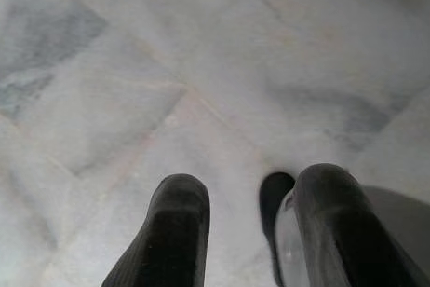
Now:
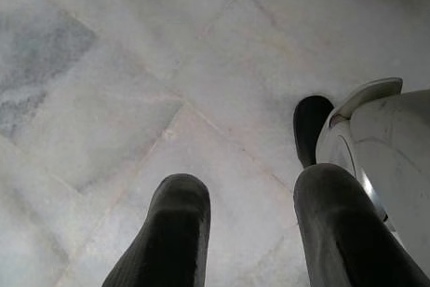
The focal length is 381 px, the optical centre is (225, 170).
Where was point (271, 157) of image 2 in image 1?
[271, 146]
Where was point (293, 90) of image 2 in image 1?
[295, 81]
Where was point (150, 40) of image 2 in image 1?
[158, 29]
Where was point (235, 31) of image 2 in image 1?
[241, 23]
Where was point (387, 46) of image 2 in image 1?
[387, 42]
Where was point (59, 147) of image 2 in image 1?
[59, 130]
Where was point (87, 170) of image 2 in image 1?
[85, 154]
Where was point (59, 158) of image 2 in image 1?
[58, 141]
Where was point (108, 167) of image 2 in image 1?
[107, 151]
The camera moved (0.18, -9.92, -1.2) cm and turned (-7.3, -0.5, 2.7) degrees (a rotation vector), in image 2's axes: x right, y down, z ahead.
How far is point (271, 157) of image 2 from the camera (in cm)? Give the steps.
In image 1: (271, 146)
Lens distortion: small
Without the rotation = (271, 146) rotated by (7.3, 0.5, -2.7) degrees = (273, 94)
Disparity in y = 94 − 157 = -63 px
Pixels from centre = 94 − 170 = -76 px
Depth = (focal length × move down − pixels from centre × move ahead) / disparity = (381 × (-9.92) − (-76) × (-1.2)) / (-63) = (-3779.52 − 91.2) / (-63) = -3870.72 / (-63) = 61.4 cm
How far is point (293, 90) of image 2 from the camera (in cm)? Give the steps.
In image 1: (295, 81)
Lens distortion: small
Without the rotation = (295, 81) rotated by (7.3, 0.5, -2.7) degrees = (296, 24)
Disparity in y = 24 − 90 = -66 px
Pixels from centre = 24 − 170 = -146 px
Depth = (focal length × move down − pixels from centre × move ahead) / disparity = (381 × (-9.92) − (-146) × (-1.2)) / (-66) = (-3779.52 − 175.2) / (-66) = -3954.72 / (-66) = 59.9 cm
